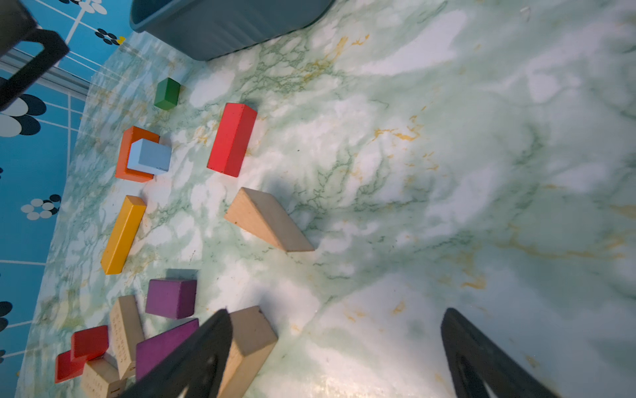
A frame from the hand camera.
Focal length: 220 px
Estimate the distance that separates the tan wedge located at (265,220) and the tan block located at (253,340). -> Somewhere around 0.070 metres.
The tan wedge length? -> My estimate is 0.057 metres.
